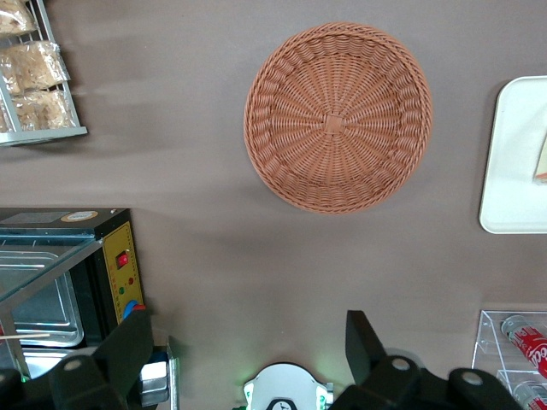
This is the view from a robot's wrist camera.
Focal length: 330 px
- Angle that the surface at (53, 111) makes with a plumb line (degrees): 83°
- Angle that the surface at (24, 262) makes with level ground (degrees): 54°
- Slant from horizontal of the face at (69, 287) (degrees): 23°
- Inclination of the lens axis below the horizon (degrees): 72°
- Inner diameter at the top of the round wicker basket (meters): 0.274 m
